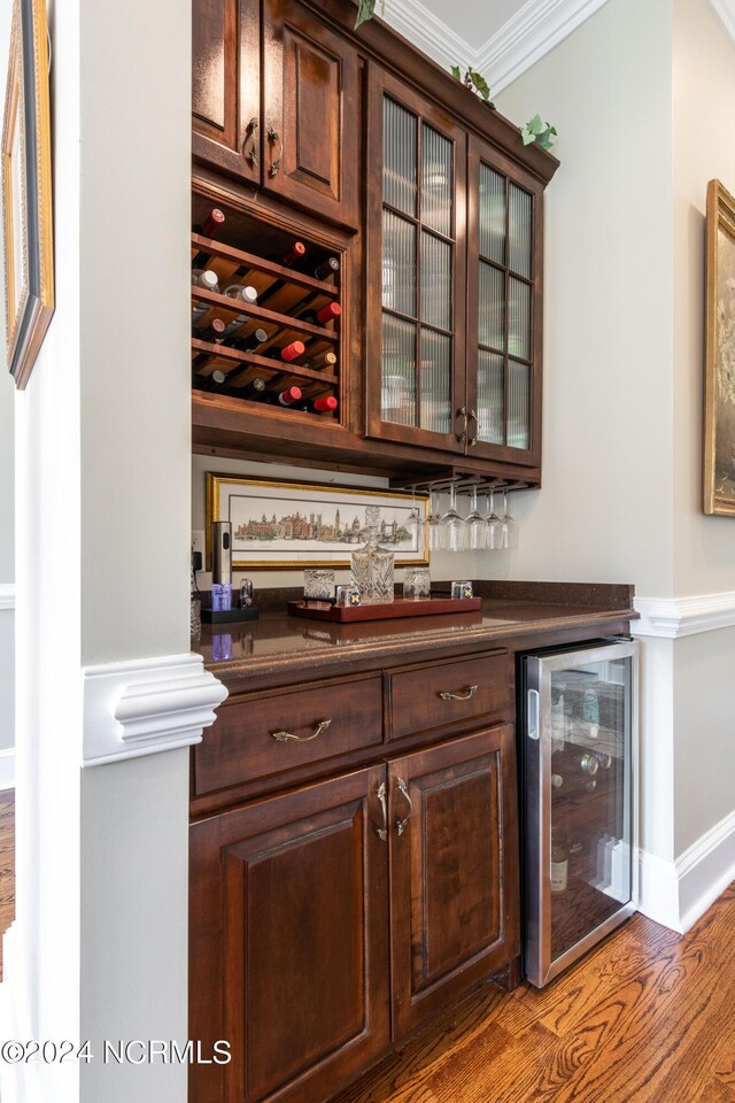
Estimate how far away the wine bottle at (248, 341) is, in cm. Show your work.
Opposite edges: (228, 346), (267, 333)
Actual size ≈ 10.6 cm
Size in the image = √((267 − 228)² + (346 − 333)²) = 41 px
Focal length ≈ 580 px
Depth = focal length × actual size / size in the image = 580 × 10.6 / 41 = 150.0 cm
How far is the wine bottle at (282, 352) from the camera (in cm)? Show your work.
Opposite edges: (262, 355), (305, 344)
Actual size ≈ 10.6 cm
Size in the image = √((305 − 262)² + (355 − 344)²) = 44 px
Depth = focal length × actual size / size in the image = 580 × 10.6 / 44 = 139.7 cm
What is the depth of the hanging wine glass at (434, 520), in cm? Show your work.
Opposite edges: (432, 490), (433, 551)
Actual size ≈ 23.1 cm
Size in the image = √((433 − 432)² + (551 − 490)²) = 61 px
Depth = focal length × actual size / size in the image = 580 × 23.1 / 61 = 219.6 cm
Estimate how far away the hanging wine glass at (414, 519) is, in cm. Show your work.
Opposite edges: (414, 494), (413, 549)
Actual size ≈ 20.2 cm
Size in the image = √((414 − 413)² + (549 − 494)²) = 55 px
Depth = focal length × actual size / size in the image = 580 × 20.2 / 55 = 213.0 cm
